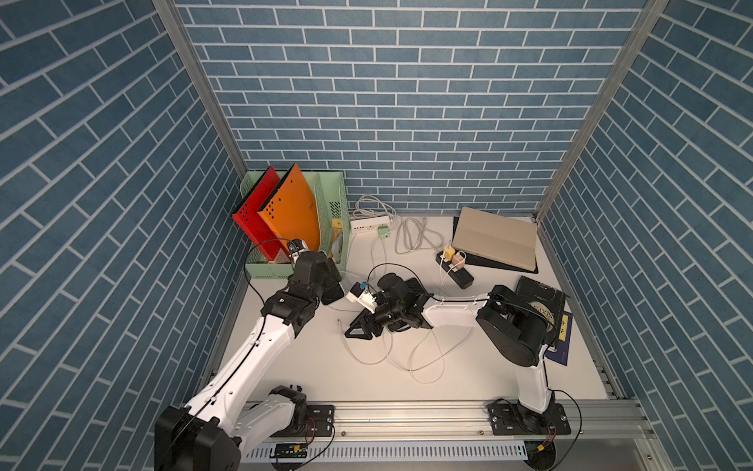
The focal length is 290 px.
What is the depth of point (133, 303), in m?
0.631
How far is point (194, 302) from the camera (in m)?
0.826
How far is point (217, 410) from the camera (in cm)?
40.4
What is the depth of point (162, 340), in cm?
71.0
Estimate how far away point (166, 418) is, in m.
0.388
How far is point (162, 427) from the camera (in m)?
0.383
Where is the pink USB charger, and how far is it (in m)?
(458, 260), 1.000 m
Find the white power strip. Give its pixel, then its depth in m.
(367, 225), 1.149 m
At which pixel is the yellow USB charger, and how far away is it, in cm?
(448, 252), 102.4 cm
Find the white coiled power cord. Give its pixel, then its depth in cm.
(410, 232), 117.9 cm
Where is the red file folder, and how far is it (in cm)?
(247, 217), 84.3 cm
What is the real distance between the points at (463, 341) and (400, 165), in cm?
64.8
